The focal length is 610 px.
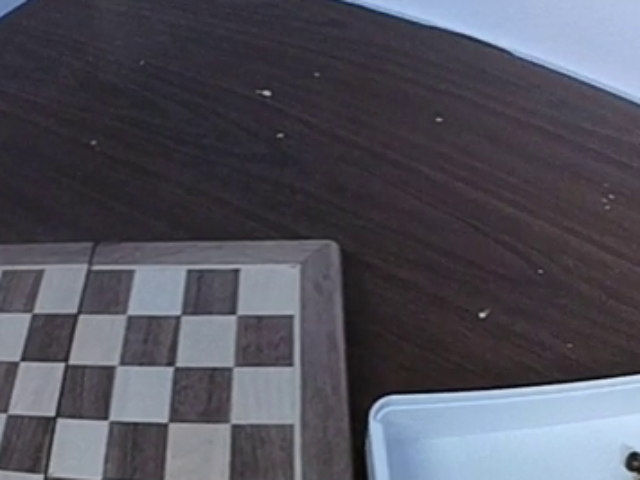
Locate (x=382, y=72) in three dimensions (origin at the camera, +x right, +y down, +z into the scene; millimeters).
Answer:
(52, -142, 503)

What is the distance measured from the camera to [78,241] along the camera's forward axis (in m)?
0.379

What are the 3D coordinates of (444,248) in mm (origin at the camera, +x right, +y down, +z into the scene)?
(78, 5, 377)

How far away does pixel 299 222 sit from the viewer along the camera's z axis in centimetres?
39.0

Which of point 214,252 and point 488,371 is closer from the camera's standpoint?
point 488,371

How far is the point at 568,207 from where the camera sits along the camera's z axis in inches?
15.87

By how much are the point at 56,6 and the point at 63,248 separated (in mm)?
397

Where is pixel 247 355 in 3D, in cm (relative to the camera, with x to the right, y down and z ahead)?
(-3.6, 5.7, 30.0)

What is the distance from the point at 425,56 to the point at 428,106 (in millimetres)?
76

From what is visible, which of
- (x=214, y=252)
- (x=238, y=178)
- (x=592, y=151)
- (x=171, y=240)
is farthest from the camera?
(x=592, y=151)

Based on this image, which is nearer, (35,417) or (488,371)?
(35,417)

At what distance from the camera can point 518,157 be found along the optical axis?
43.6cm

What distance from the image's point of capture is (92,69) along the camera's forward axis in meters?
0.512

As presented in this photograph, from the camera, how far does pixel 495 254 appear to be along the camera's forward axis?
0.375 meters

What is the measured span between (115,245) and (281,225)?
105 mm

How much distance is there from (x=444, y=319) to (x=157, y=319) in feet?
0.526

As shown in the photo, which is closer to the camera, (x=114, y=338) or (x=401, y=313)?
(x=114, y=338)

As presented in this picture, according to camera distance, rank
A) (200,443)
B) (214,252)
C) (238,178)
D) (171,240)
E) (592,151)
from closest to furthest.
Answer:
(200,443)
(214,252)
(171,240)
(238,178)
(592,151)

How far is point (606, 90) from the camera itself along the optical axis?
0.501m

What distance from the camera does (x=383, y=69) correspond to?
0.508 meters

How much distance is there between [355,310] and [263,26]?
1.081ft

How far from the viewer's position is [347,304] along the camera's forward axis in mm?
350

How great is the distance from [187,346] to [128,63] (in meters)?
0.318
